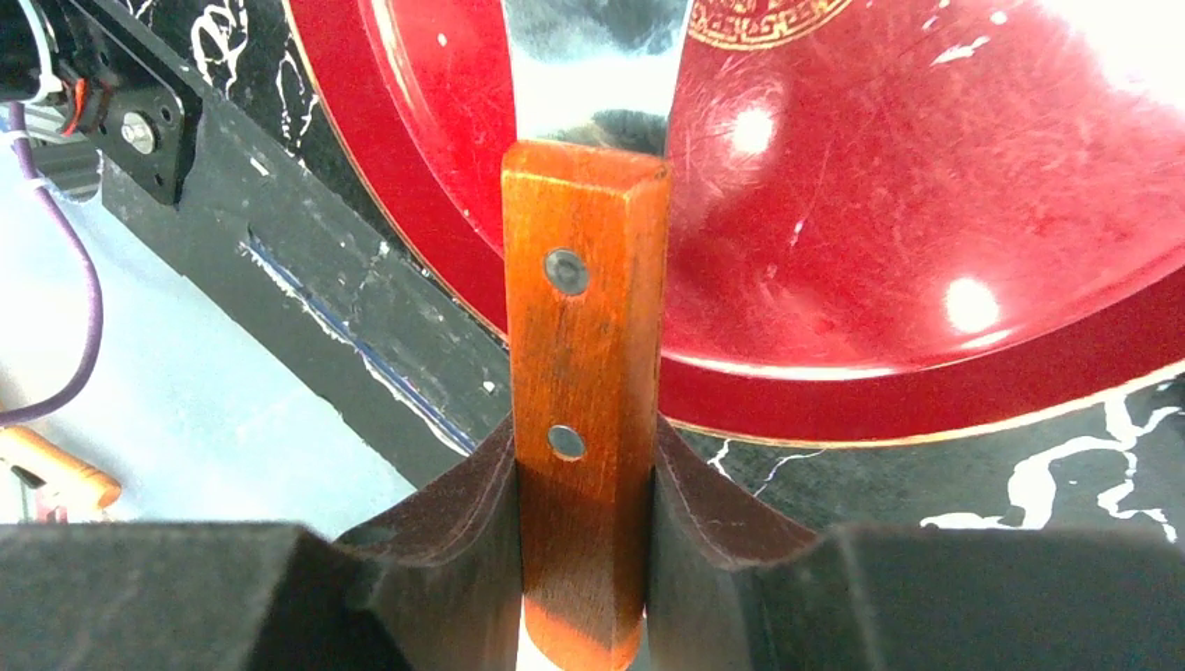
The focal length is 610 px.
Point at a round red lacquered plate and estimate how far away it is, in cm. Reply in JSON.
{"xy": [927, 278], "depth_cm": 17.5}
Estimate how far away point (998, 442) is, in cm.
19.1
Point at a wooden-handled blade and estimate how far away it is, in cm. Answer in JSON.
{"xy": [586, 196], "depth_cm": 7.6}
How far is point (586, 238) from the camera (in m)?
0.078
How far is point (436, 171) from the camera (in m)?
0.230
